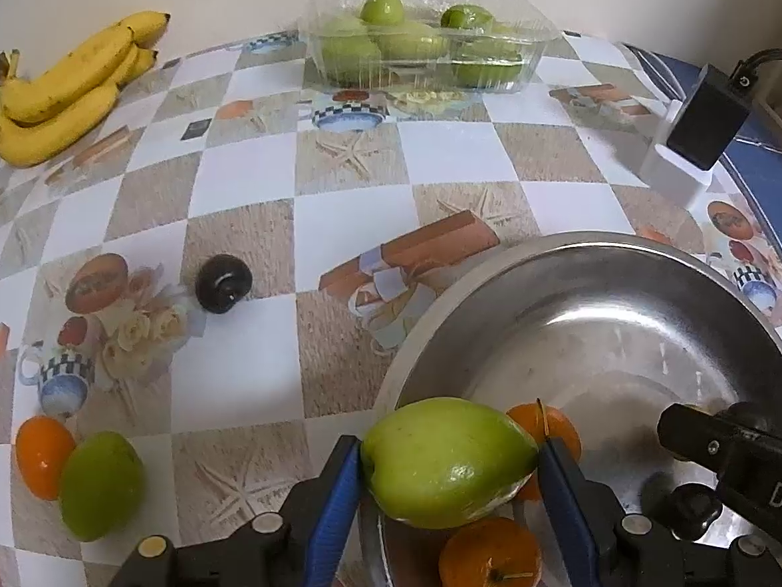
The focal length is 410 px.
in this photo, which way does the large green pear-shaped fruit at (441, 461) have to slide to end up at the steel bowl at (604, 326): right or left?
right
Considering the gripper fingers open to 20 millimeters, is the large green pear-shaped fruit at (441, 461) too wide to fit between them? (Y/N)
Y
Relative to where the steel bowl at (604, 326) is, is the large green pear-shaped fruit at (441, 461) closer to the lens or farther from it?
closer
